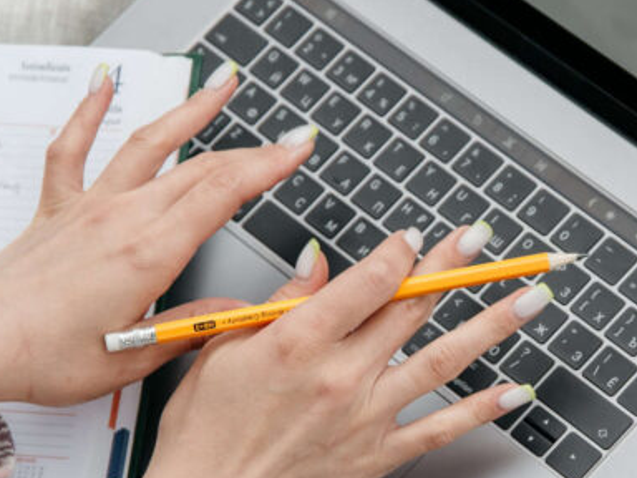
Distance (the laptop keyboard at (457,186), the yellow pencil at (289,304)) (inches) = 4.0
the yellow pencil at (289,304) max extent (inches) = 7.6
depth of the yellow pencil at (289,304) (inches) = 31.1
